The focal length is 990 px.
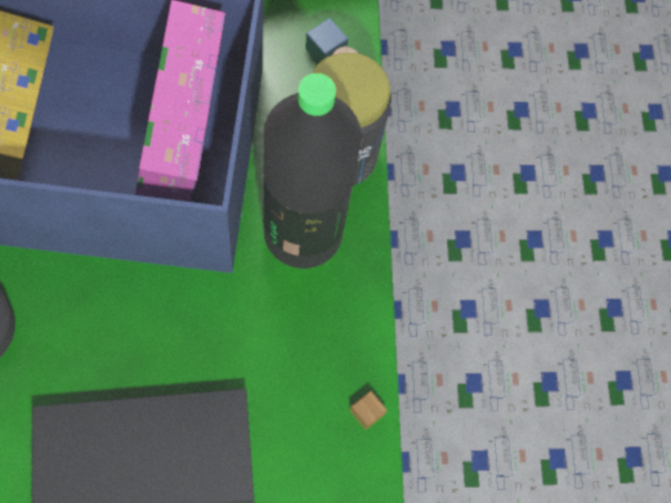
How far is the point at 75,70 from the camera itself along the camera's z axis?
115.5 cm

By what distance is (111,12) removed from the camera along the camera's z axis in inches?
43.17

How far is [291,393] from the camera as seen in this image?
104.1 cm

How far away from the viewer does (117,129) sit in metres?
1.132

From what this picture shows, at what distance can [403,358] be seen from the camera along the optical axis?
193.2cm

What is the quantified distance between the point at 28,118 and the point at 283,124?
342 mm

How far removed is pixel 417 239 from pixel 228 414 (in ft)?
3.536

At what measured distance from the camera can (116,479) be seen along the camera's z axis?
96.8cm

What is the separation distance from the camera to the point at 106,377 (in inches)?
40.69

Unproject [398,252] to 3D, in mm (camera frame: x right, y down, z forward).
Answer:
(128, 3, 2010)

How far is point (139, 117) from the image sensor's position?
3.738 ft

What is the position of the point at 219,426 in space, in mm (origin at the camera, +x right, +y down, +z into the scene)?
(-116, 175, 993)

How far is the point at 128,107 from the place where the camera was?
3.749 feet

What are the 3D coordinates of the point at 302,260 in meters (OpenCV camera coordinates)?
(-0.036, 0.010, 1.067)
